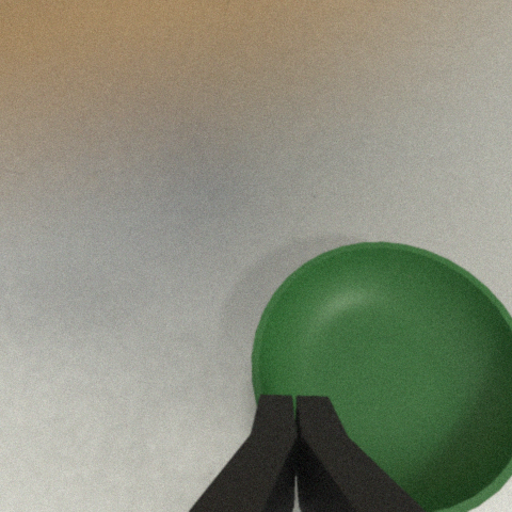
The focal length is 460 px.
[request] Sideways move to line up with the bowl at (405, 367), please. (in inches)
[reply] For the bowl at (405, 367): 2.0 inches right.
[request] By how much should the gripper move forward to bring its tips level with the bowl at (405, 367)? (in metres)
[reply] Close to 0.061 metres.
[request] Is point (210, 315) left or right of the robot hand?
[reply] Left.
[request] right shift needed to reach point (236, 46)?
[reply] No
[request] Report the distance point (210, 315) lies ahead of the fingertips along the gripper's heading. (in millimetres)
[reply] Something like 81 millimetres.
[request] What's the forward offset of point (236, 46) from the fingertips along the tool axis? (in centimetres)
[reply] I'd say 18.6 centimetres.
